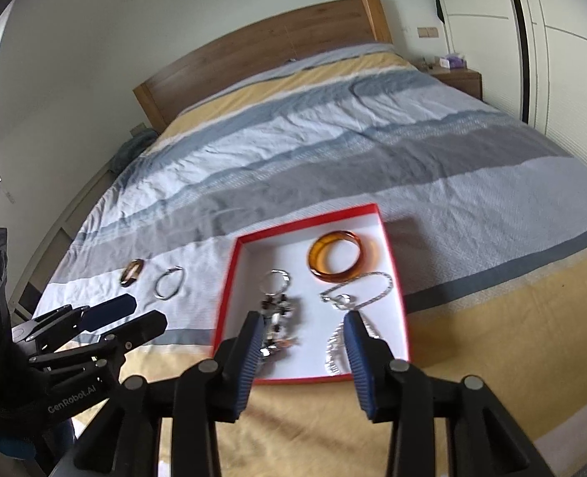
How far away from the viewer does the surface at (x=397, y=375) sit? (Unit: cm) 7cm
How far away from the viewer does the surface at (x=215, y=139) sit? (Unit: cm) 92cm
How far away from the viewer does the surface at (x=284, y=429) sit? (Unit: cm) 19cm
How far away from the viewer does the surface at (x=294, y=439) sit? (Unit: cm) 18cm
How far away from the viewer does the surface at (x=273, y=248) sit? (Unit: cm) 37cm
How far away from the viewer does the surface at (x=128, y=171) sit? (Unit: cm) 117cm
